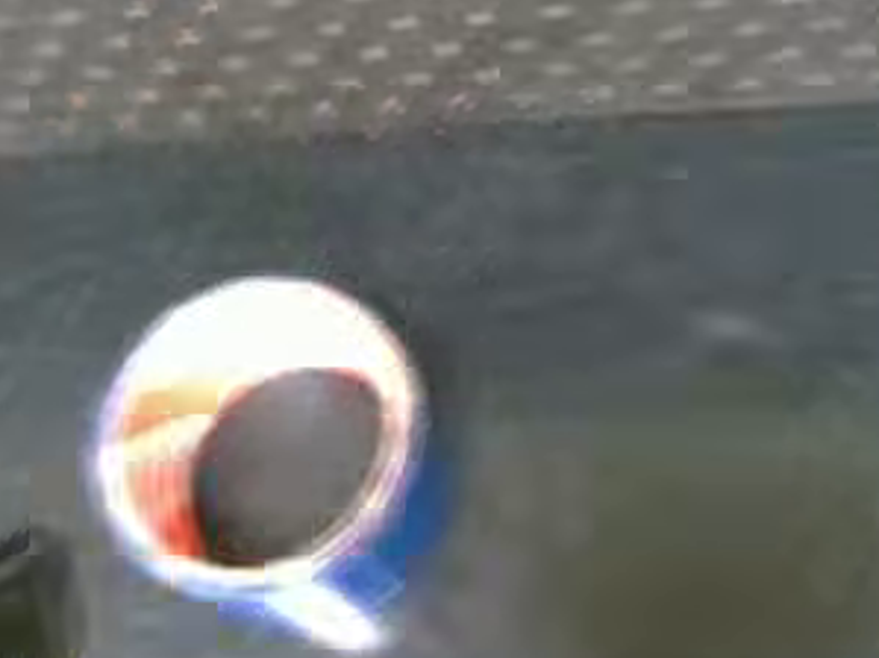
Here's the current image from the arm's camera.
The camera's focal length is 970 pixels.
Would shoving the tape roll leftward bring it closer to the middle of the picture? -> no
To push the tape roll off the farther of the photo's left and right edges, which side of it do I poke, right or left? -> left
